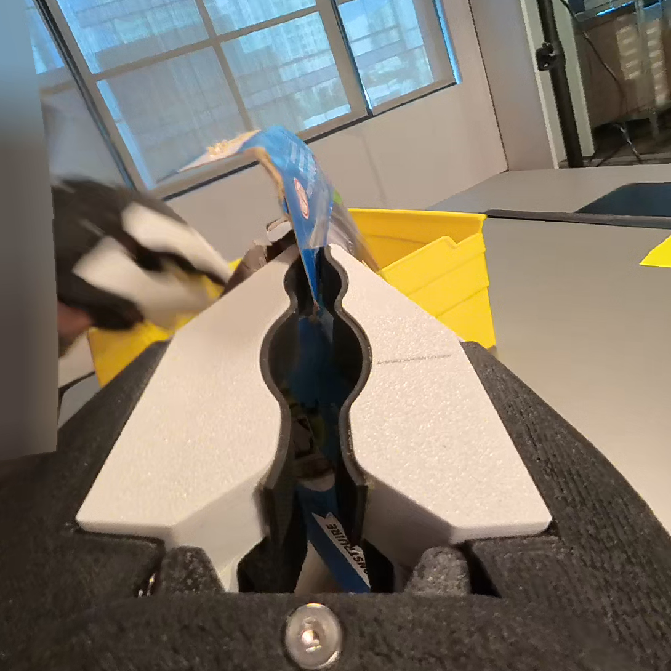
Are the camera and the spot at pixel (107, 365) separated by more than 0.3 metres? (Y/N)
Y.

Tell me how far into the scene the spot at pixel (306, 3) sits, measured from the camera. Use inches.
110.2 inches.

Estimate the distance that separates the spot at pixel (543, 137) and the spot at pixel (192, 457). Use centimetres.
364.4 centimetres.

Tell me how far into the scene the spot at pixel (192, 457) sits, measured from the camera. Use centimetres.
7.5 centimetres.

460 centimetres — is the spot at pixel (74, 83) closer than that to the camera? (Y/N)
Y.

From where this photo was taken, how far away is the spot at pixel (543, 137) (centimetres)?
317.6 centimetres.

